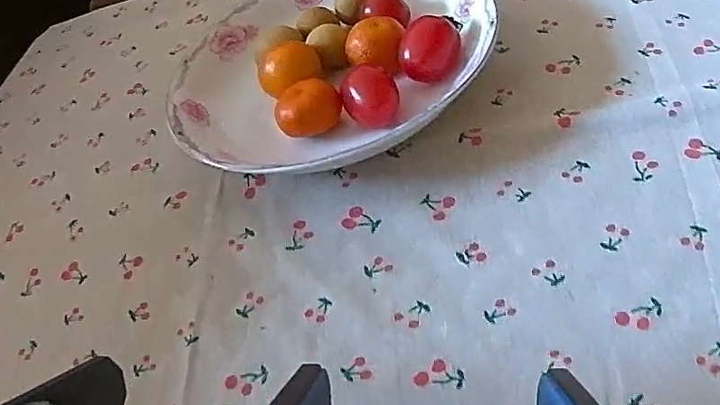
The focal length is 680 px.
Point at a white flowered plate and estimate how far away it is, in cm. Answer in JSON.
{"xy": [222, 117], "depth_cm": 35.7}
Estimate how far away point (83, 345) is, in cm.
29.2
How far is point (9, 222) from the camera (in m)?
0.354
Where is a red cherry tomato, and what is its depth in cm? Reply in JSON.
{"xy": [367, 89], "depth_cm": 31.9}
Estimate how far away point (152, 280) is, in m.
0.309
